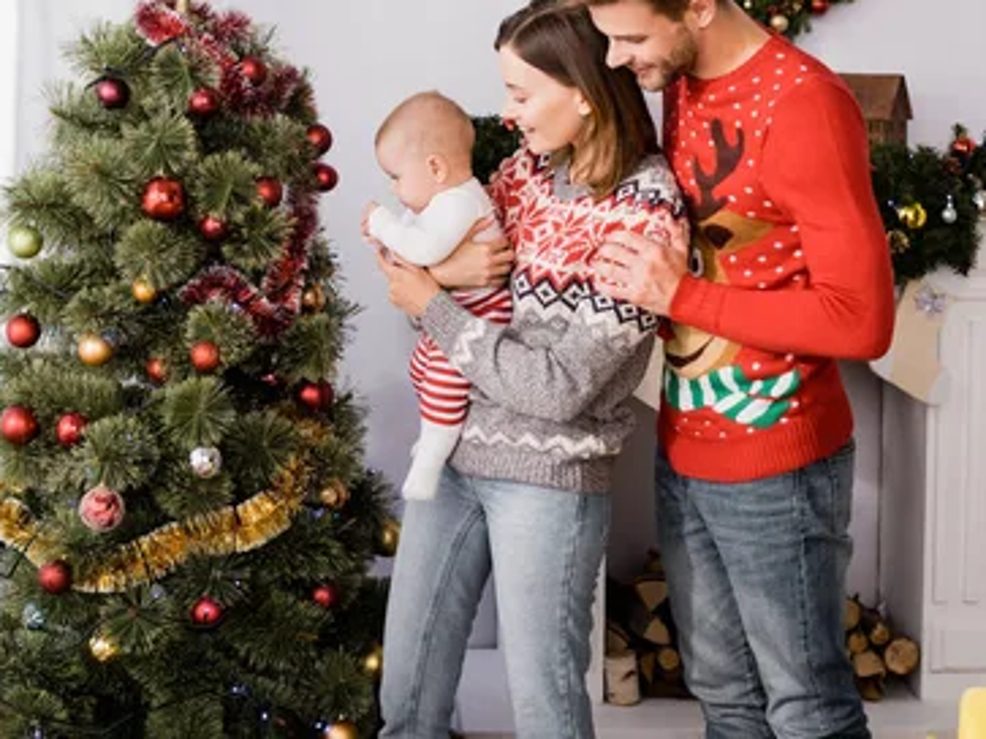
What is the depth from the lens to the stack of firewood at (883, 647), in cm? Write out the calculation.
Edge pixels: (853, 595), (879, 698)
Actual size across the view ≈ 20.8 cm
Size in pixels = sqrt((879 - 853)^2 + (698 - 595)^2) = 106 px
Focal length ≈ 1490 px
Depth = focal length * actual size / size in pixels = 1490 * 20.8 / 106 = 292.4 cm
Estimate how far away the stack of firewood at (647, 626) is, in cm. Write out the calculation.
Edge pixels: (653, 549), (682, 697)
Actual size across the view ≈ 29.7 cm
Size in pixels = sqrt((682 - 653)^2 + (697 - 549)^2) = 151 px
Depth = focal length * actual size / size in pixels = 1490 * 29.7 / 151 = 293.1 cm
